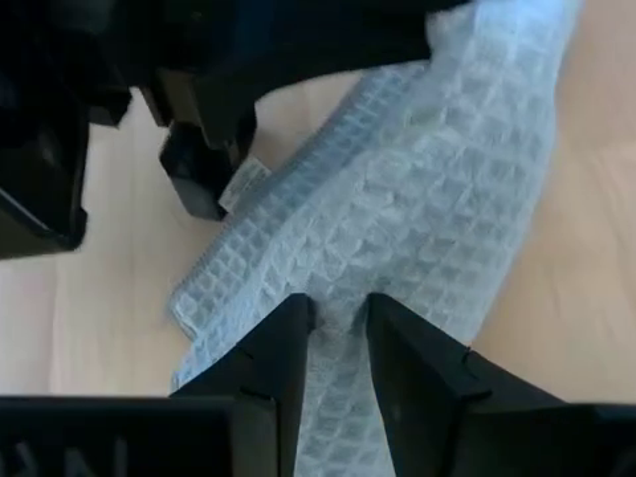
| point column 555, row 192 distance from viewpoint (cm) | 15.7 |
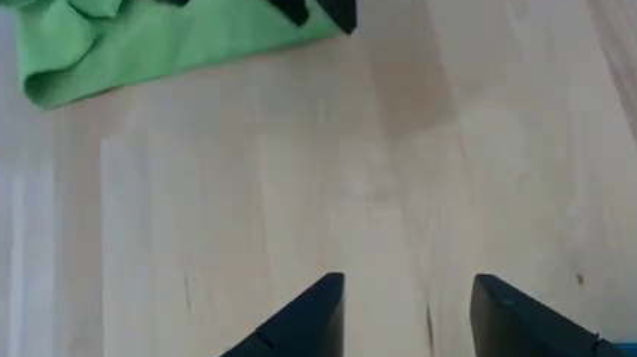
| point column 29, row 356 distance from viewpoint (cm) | 38.6 |
